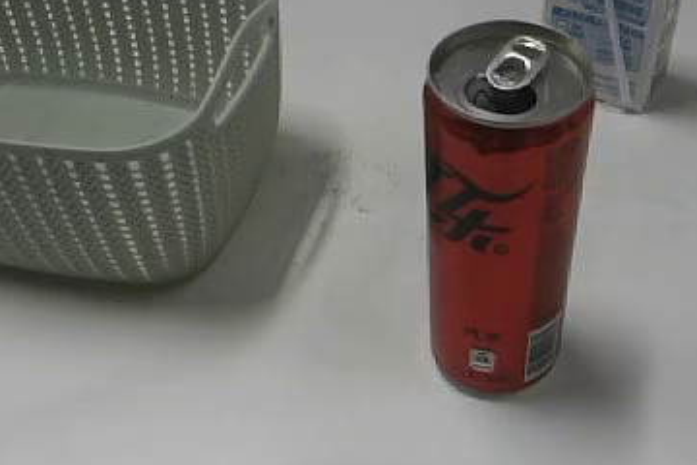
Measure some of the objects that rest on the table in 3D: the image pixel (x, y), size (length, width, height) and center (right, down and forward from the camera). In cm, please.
red soda can: [510, 105]; [5.0, 4.6, 14.6]; [5.7, 0.4, 34.6] cm

